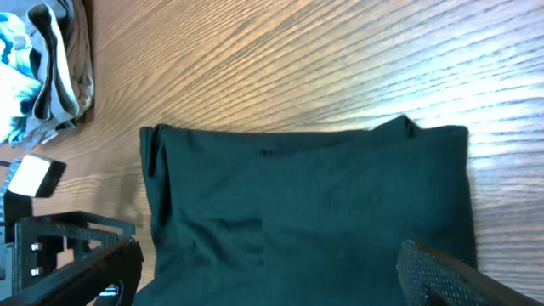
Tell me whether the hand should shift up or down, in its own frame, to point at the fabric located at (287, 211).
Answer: down
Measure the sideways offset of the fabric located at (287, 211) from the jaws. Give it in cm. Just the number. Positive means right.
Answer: 1.5
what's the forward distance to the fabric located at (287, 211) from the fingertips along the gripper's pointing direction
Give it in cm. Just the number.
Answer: 11.8
